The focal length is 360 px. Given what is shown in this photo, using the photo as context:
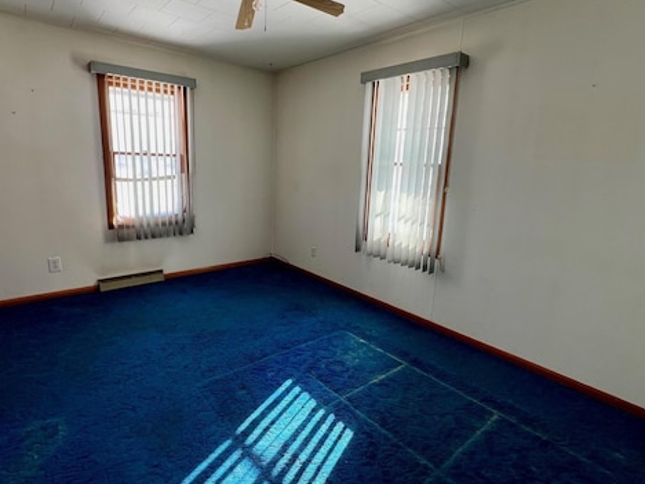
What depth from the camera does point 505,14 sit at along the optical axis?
2.46 metres

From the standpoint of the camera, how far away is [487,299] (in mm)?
2759

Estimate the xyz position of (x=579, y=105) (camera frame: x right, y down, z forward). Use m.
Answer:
(1.56, -0.83, 2.21)

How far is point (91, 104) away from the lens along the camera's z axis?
323 centimetres

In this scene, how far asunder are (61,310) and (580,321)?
398cm

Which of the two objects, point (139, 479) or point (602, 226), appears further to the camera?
point (602, 226)

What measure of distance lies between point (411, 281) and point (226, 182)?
2472mm

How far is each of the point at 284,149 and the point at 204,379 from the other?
3020 mm

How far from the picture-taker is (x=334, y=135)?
12.5 ft

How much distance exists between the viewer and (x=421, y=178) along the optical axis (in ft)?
9.77

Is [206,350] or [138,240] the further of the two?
[138,240]

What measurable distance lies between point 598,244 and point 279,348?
2200 millimetres

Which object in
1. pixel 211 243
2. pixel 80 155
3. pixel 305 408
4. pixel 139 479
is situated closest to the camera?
pixel 139 479

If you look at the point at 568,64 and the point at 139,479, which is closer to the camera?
the point at 139,479

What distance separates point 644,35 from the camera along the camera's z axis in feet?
6.44

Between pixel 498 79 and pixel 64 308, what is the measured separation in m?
3.98

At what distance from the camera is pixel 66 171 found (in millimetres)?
3220

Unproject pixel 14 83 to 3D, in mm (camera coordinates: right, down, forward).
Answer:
(-2560, -1317, 2868)

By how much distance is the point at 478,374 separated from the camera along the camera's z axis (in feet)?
8.22

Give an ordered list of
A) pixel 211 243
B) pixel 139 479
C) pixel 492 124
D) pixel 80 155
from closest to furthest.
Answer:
pixel 139 479
pixel 492 124
pixel 80 155
pixel 211 243

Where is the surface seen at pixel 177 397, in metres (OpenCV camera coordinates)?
(-0.85, 0.90, 2.09)

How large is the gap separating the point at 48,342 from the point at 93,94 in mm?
2200

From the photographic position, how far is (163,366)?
239 cm
